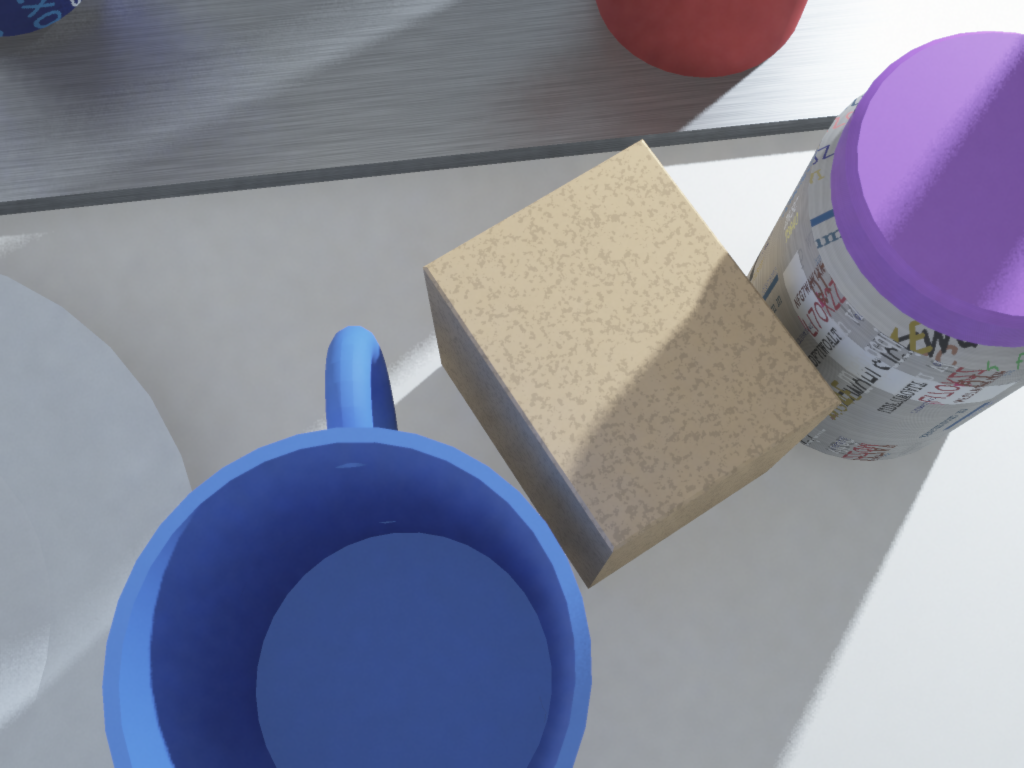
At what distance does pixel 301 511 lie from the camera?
0.253 metres

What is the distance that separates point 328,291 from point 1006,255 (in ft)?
0.655

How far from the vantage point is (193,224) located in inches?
13.65

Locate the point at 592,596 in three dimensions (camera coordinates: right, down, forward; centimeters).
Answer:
(2.3, 6.2, 31.3)

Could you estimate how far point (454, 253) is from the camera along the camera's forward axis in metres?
0.260

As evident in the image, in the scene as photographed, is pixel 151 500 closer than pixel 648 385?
No

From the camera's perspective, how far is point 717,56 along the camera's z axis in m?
0.342

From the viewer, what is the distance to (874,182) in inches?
8.87

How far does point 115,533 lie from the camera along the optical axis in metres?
0.305

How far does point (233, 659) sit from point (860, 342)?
174 millimetres

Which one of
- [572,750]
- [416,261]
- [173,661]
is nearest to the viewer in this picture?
[572,750]

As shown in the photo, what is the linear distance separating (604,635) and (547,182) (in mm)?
145

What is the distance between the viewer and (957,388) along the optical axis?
0.813 ft

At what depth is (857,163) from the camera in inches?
8.92

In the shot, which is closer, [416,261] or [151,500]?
[151,500]

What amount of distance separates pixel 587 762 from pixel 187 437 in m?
0.152

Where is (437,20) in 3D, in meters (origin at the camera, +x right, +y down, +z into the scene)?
(-0.025, -0.122, 0.359)
